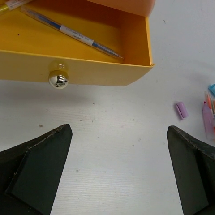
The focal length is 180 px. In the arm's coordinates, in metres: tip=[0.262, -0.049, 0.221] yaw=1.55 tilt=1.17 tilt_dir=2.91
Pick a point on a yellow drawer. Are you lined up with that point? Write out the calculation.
Yellow drawer: at (97, 72)
Spot straight below the gripper: (74, 141)
Gap right in the picture ≈ -0.006 m, ignoring height (the point only appears right of the landing spot because of the viewpoint)
Gap up in the picture ≈ 0.075 m
Picture right, in the arm's axes = (cos(yaw), sin(yaw)) = (cos(1.55), sin(1.55)) = (0.021, 1.000)
Picture up, in the arm's axes = (-sin(yaw), cos(yaw)) = (-1.000, 0.021)
Move = gap right * picture right + gap up * picture up = -0.006 * (0.021, 1.000) + 0.075 * (-1.000, 0.021) = (-0.075, -0.004) m
Goal = tip + move = (0.262, -0.049) + (-0.075, -0.004) = (0.187, -0.053) m
Length of the move = sqrt((-0.075)^2 + (-0.004)^2) = 0.075 m
Lined up (within 0.02 m)? 0.075 >= 0.02, so no
